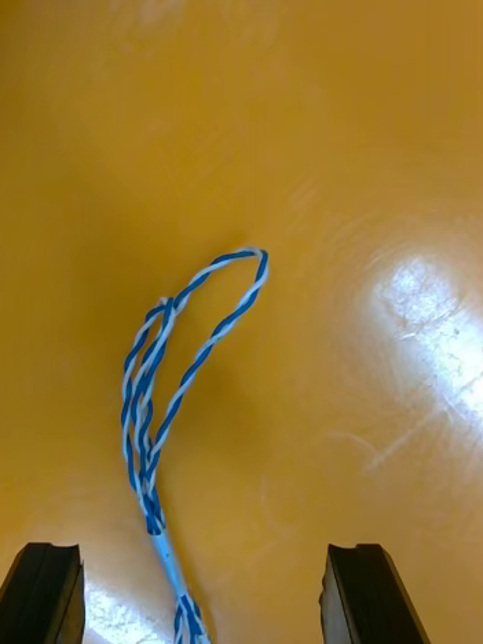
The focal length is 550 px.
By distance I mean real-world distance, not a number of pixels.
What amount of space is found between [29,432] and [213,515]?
0.051 meters

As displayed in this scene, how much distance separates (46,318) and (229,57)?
0.230ft

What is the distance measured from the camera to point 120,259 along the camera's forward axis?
0.395ft

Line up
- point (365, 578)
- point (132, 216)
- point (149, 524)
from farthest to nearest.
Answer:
point (149, 524), point (132, 216), point (365, 578)

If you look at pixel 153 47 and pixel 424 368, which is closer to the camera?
pixel 153 47

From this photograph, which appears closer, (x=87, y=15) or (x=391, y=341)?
(x=87, y=15)

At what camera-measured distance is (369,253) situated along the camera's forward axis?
0.410 feet

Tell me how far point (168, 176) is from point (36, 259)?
3.5 centimetres

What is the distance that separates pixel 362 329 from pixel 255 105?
0.056 metres

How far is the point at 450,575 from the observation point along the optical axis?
0.153 metres

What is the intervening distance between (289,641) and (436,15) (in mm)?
161

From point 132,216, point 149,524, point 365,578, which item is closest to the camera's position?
point 365,578

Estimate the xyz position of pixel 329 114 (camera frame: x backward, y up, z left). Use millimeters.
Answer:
(-115, 44, -19)

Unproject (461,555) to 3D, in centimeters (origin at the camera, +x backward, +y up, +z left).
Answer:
(-15.1, -6.2, -5.9)

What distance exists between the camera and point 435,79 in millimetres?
115

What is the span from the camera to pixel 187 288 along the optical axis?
0.405 feet

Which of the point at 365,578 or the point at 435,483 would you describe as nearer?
the point at 365,578

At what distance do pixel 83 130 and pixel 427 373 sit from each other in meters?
0.097

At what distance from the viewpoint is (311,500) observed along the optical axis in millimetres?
142

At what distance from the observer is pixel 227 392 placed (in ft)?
0.433

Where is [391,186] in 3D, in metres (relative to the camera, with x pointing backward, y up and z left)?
(-0.121, 0.030, -0.033)

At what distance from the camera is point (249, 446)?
13.6 cm

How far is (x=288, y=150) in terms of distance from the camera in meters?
0.117
